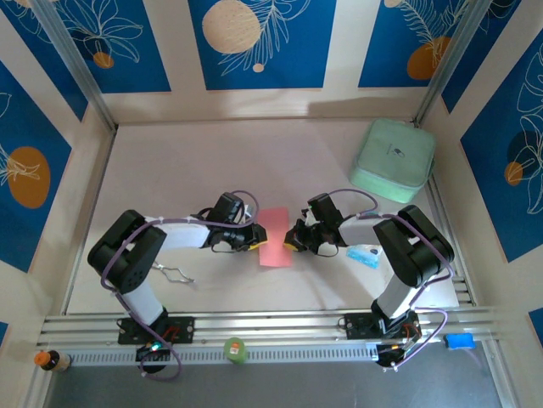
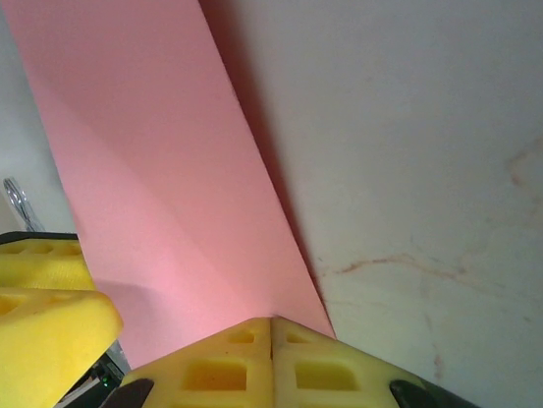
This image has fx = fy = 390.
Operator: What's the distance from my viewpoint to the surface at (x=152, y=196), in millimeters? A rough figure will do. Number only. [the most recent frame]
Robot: 103
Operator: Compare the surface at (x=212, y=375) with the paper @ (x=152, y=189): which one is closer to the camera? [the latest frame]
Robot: surface at (x=212, y=375)
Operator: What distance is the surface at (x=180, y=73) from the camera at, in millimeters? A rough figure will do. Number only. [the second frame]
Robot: 73
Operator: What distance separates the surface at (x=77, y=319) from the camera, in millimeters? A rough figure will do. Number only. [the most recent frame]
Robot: 111
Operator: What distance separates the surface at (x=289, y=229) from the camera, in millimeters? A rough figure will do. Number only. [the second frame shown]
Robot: 72
